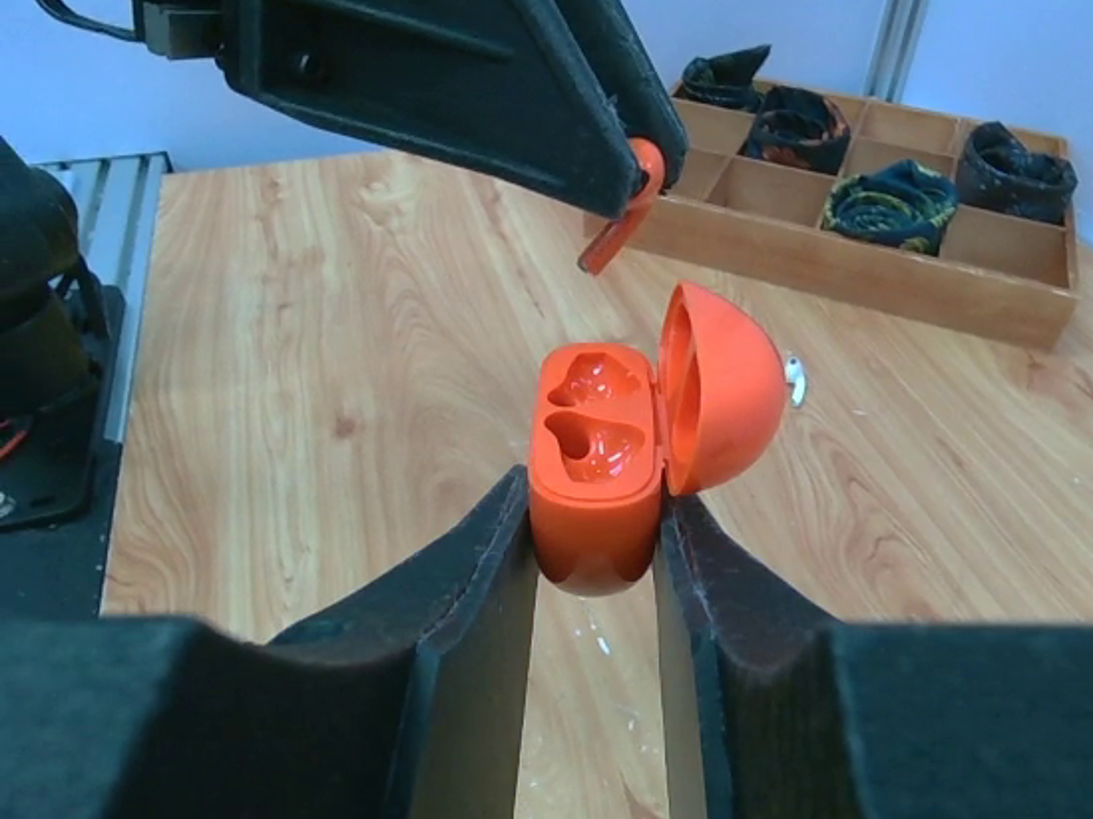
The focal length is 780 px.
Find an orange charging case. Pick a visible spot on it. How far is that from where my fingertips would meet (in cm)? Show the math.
Where the fingertips would meet: pixel (597, 487), depth ≈ 14.9 cm
Orange charging case: pixel (697, 415), depth ≈ 11.4 cm
Ahead = object depth − fingertip depth = 11.4 − 14.9 = -3.5 cm
Right of the fingertips ≈ 1.6 cm
Down from the fingertips ≈ -1.5 cm
Straight-line distance = √(ahead² + right² + down²) = √((-3.5)² + 1.6² + (-1.5)²) = 4.1 cm
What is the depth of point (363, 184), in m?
0.645
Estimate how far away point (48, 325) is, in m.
0.398
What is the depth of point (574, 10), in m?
0.159
